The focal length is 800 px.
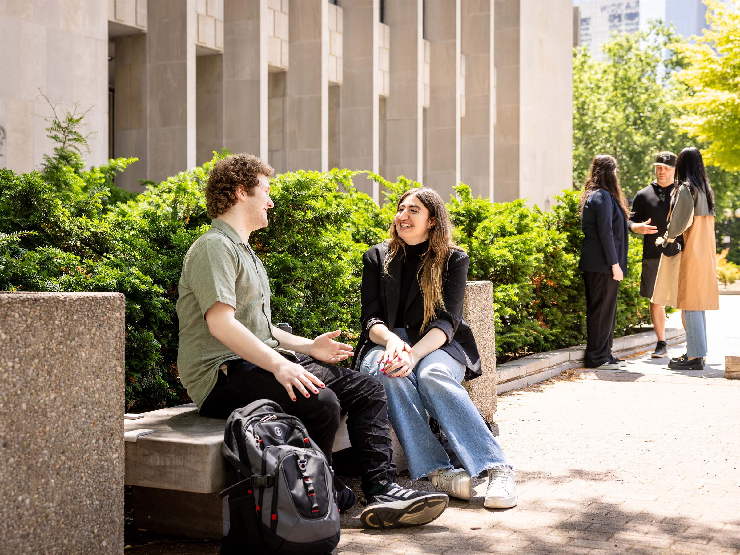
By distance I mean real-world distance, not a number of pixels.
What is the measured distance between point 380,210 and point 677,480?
4.45 m

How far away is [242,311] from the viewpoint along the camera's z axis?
12.9 feet

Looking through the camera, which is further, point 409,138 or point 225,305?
point 409,138

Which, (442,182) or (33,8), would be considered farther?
(442,182)

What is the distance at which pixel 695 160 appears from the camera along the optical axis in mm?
8711

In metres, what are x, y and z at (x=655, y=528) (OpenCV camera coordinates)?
(1.34, 1.18, 3.74)

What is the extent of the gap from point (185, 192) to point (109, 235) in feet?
2.72

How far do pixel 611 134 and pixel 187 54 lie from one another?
37.6m

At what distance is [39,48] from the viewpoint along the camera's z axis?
11.4 metres

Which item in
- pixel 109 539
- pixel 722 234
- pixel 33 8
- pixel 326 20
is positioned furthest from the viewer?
pixel 722 234

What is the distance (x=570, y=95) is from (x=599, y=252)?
19121 millimetres

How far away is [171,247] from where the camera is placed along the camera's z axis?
5551 millimetres

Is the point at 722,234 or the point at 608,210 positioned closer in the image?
the point at 608,210

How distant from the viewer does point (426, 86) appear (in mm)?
22125

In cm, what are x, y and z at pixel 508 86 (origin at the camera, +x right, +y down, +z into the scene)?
(416, -571, 2389)

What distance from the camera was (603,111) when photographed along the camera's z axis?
47594mm

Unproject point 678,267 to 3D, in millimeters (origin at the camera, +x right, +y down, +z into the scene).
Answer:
(3491, -118, 9023)

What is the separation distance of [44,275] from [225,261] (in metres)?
1.35

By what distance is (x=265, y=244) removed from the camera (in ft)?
19.9

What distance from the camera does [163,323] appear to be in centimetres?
489

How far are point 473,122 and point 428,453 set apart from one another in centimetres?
1999

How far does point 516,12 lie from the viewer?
23656mm

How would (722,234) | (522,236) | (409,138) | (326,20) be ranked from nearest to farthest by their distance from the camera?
(522,236)
(326,20)
(409,138)
(722,234)
